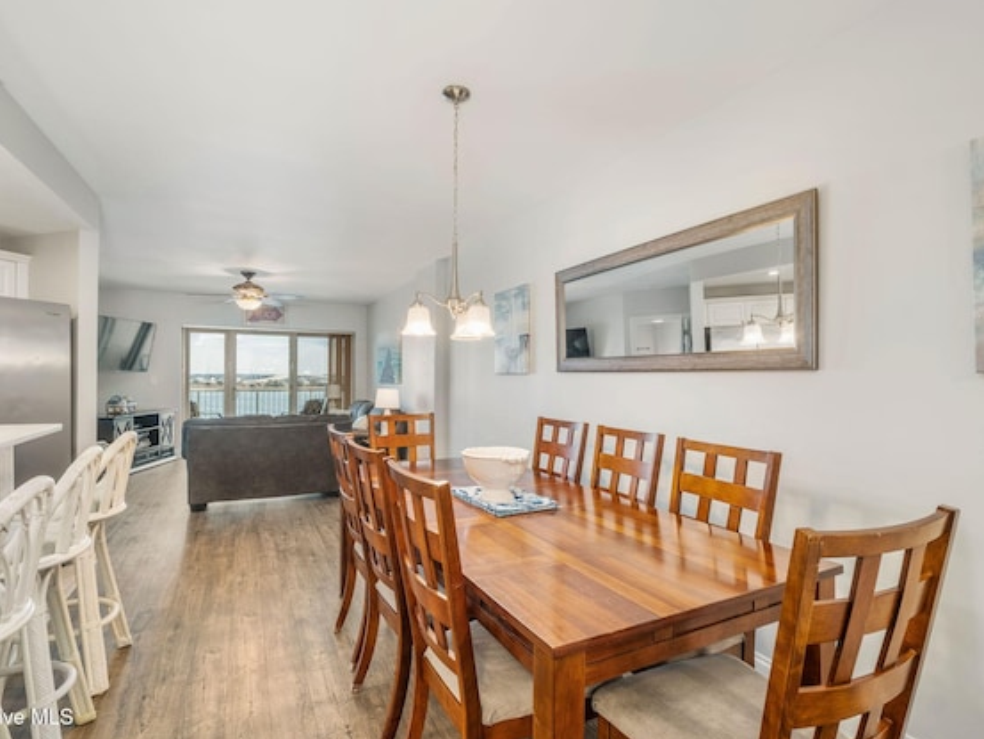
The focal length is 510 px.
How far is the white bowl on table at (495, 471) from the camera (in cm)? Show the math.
Opposite edges: (461, 458), (530, 458)
True span ≈ 27.8 cm
Apparent span = 530 − 461 = 69 px
Depth = focal length × true span ÷ apparent span = 510 × 27.8 ÷ 69 = 205.5 cm
